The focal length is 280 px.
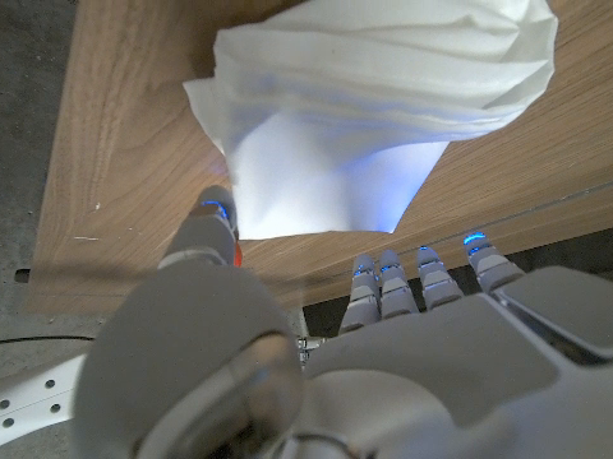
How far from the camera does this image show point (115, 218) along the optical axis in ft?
0.942

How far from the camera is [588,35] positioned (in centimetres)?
14.8

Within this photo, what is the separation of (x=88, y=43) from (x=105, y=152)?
0.081m

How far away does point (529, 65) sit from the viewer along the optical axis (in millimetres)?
111

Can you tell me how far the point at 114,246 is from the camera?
0.352m

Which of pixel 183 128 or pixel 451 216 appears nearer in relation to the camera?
pixel 183 128

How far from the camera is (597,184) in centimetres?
31.8

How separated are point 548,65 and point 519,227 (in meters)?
0.403

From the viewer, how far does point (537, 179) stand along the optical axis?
0.291 metres

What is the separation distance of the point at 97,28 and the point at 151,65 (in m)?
0.022

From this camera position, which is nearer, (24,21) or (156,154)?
(156,154)

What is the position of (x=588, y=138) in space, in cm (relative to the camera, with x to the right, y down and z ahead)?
(24.2, -7.2, 23.3)

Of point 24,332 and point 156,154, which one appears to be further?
point 24,332

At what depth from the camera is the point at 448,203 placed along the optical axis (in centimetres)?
32.8

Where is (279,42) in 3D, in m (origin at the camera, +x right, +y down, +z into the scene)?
(-0.009, -0.061, 0.104)

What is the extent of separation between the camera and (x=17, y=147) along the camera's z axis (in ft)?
2.262

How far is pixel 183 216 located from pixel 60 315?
630 mm
